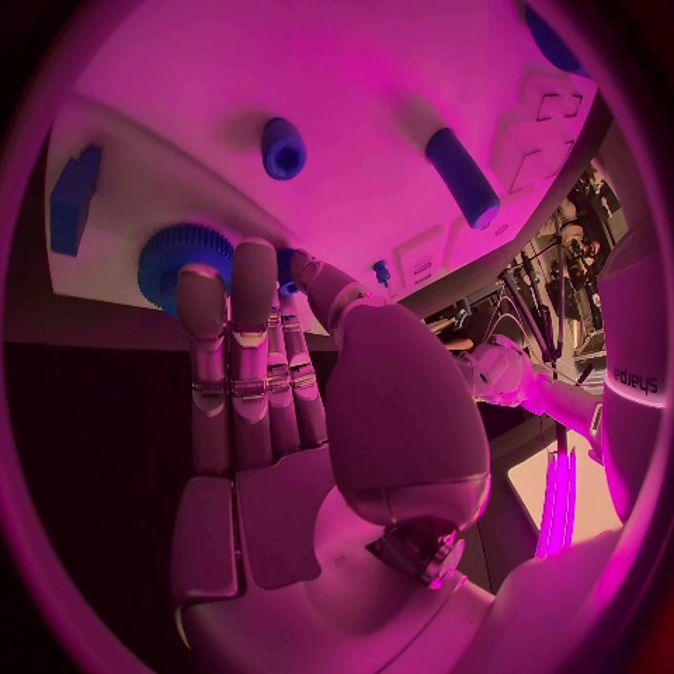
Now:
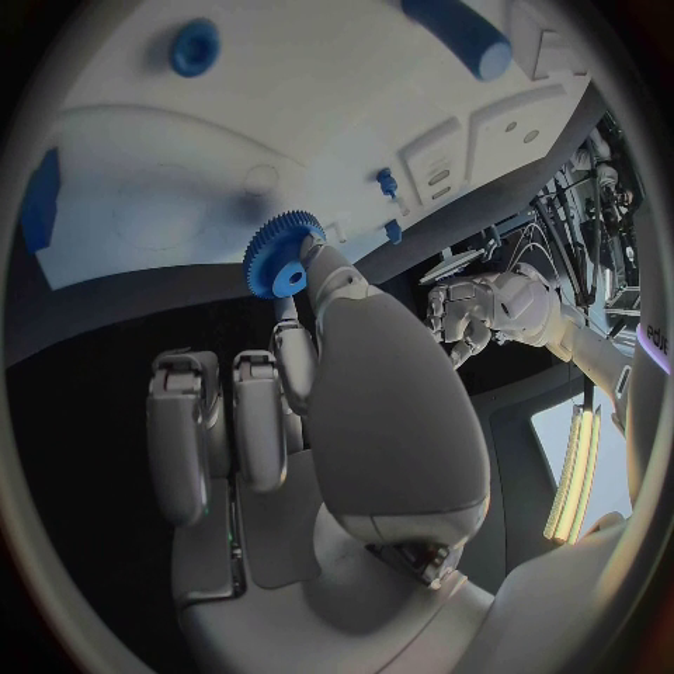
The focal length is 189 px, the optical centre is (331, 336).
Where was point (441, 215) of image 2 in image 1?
[420, 294]
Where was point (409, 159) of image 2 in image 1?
[401, 255]
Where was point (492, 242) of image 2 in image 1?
[462, 311]
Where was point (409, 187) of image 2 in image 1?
[398, 276]
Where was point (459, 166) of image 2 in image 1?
[440, 258]
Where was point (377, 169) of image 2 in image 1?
[375, 260]
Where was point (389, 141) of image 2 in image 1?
[389, 241]
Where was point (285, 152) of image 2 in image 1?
[311, 243]
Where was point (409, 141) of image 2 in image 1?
[403, 241]
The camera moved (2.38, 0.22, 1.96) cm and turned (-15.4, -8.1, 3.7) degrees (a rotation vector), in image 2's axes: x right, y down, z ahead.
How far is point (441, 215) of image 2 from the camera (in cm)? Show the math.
Match in image 1: (420, 294)
Lens distortion: too large to triangulate
Estimated depth ≈ 27.1 cm
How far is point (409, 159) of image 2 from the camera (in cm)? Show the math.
Match in image 1: (401, 255)
Lens distortion: too large to triangulate
Estimated depth ≈ 11.7 cm
